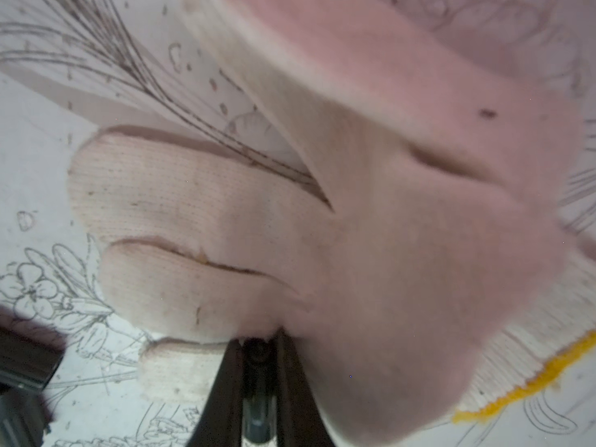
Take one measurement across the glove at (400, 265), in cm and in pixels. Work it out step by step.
Actual size ≈ 15.2 cm
Edge pixels: (151, 138), (563, 348)
Apparent size = √((563 − 151)² + (348 − 138)²) = 462 px
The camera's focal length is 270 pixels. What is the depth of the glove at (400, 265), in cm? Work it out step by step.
Depth = focal length × actual size / apparent size = 270 × 15.2 / 462 = 8.9 cm
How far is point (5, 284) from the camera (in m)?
0.095
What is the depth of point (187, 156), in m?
0.078
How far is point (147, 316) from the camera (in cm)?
9.3
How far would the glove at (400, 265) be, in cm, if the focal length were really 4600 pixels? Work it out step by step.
Depth = focal length × actual size / apparent size = 4600 × 15.2 / 462 = 151.3 cm
